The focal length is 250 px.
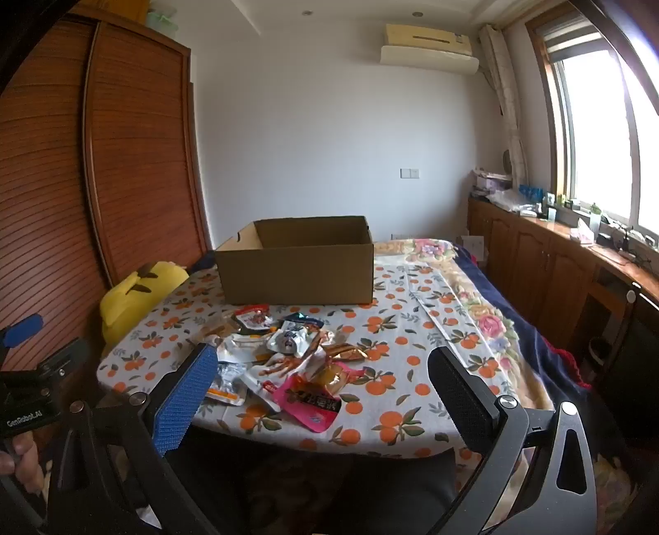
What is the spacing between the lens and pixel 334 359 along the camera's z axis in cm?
32.9

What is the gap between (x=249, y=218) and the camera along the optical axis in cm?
235.1

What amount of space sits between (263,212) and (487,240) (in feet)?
6.631

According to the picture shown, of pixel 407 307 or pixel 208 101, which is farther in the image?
pixel 208 101

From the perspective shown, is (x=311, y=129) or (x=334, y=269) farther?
(x=311, y=129)

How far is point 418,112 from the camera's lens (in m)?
1.786

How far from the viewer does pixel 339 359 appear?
33.4 cm

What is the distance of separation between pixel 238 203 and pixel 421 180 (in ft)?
5.674

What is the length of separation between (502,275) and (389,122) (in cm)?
156.0

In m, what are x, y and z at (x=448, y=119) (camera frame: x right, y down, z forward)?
(1.127, -1.370, 1.768)

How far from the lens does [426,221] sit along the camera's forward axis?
2.195m

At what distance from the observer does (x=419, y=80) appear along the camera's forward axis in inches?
64.96

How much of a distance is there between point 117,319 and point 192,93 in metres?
2.325

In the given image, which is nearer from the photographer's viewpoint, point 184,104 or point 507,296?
point 184,104

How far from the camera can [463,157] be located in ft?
6.216

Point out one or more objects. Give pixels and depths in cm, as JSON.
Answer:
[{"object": "open cardboard box", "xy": [297, 263], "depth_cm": 45.8}, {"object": "pink pouch", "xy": [314, 401], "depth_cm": 27.2}, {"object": "silver-blue sachet", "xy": [290, 337], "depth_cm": 35.9}, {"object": "red-and-white packet", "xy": [253, 319], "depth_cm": 43.9}]

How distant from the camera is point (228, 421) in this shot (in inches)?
10.02

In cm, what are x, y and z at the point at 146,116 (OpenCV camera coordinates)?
(-79.8, -70.6, 77.3)
